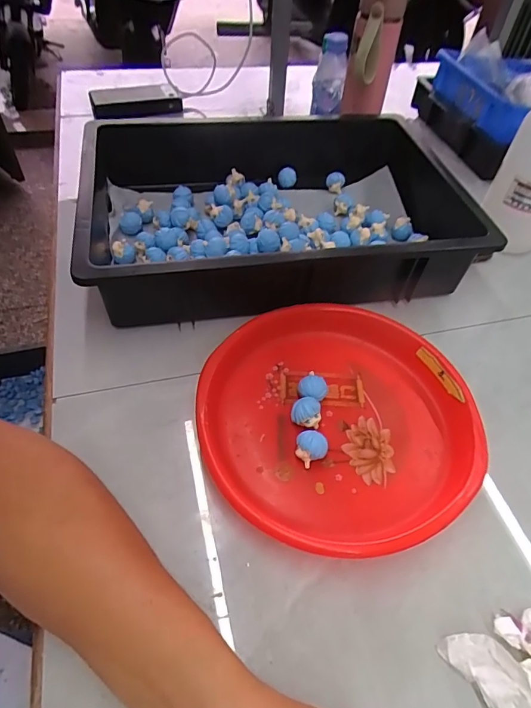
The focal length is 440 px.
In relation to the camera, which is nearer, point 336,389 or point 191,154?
point 336,389

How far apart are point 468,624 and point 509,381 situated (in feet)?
0.82

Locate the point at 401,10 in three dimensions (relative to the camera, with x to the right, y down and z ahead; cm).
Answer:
(18.4, -46.5, 59.3)

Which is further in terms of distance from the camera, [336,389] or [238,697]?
[336,389]

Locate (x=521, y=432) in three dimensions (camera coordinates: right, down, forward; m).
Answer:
(0.250, 0.077, 0.427)

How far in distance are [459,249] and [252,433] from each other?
0.29m

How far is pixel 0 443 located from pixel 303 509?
23.8 centimetres

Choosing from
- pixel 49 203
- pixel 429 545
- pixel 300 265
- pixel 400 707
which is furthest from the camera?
pixel 49 203

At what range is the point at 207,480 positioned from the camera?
0.37m

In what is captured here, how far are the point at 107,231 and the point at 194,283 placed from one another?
0.632ft

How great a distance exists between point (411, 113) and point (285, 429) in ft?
2.59

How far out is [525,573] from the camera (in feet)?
1.14

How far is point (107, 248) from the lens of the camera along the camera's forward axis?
0.52m

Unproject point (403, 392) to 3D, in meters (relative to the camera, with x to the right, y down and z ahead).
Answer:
(0.143, 0.040, 0.456)

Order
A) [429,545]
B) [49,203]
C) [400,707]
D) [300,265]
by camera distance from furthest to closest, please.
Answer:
1. [49,203]
2. [300,265]
3. [429,545]
4. [400,707]

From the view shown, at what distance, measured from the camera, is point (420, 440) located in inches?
16.50

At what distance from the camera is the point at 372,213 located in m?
0.60

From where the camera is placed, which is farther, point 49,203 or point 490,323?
point 49,203

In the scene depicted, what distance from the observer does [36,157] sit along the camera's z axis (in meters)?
2.06

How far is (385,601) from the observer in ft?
1.08

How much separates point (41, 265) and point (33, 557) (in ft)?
4.94

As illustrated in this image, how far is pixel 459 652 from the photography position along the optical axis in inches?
12.03

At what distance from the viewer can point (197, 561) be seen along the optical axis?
1.119ft
